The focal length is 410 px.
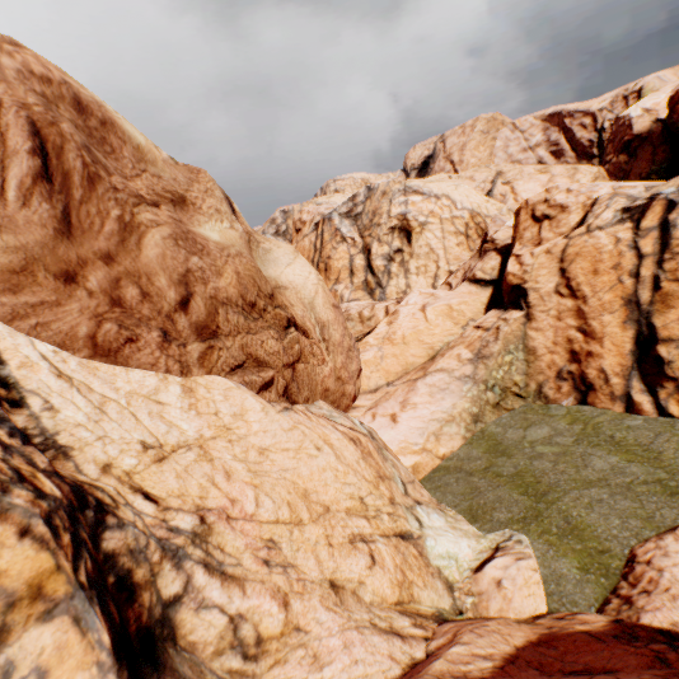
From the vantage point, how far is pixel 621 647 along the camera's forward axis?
4998mm

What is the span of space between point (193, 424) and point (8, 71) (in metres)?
7.92

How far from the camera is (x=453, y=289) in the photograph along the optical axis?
24056 millimetres

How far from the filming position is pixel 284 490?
8190 mm

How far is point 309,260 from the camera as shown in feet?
128

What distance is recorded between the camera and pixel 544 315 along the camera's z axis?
16.1 metres

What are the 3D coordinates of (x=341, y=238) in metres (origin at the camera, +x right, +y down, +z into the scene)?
(0.22, -8.90, 35.52)

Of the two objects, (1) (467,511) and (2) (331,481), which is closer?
(2) (331,481)

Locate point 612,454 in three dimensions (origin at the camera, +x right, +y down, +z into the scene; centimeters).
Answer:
(768, 322, 1118)

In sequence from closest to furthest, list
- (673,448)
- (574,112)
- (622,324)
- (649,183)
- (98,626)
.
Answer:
(98,626), (673,448), (622,324), (649,183), (574,112)

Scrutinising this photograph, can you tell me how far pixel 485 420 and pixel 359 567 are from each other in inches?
398

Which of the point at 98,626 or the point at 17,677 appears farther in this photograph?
the point at 98,626

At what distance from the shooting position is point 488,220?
32635 mm

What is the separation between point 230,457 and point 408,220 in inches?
1122

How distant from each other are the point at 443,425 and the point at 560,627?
8.70 m

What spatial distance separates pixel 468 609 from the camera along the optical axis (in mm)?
7688

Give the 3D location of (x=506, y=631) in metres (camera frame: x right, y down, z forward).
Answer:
(2.54, 4.41, 6.15)

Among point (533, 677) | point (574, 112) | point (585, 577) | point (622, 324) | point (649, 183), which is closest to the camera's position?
point (533, 677)

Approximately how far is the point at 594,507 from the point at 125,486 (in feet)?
32.2

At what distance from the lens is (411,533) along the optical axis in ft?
30.1

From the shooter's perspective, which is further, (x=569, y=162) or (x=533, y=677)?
(x=569, y=162)

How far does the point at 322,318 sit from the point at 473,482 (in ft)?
25.0

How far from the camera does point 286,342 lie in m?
12.9
